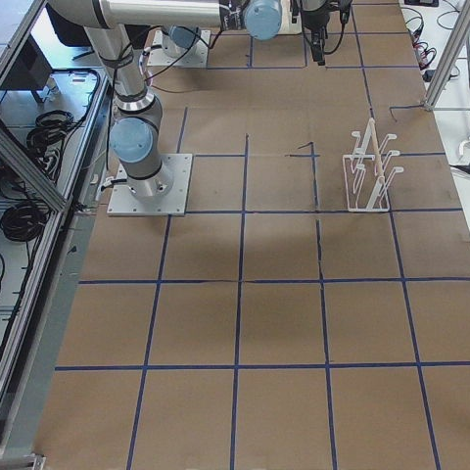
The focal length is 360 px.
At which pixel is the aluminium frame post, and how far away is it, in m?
(466, 23), 1.104 m
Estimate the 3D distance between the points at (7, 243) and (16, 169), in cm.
44.9
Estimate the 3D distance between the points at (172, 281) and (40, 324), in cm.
121.5
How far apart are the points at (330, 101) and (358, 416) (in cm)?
111.5
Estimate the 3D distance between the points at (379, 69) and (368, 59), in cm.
7.9
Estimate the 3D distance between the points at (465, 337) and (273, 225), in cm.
62.9
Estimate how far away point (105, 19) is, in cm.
71.2
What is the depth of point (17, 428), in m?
1.597
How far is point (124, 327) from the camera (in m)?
1.000
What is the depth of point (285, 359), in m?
0.955
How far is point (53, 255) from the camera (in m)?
1.890
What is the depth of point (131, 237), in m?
1.141
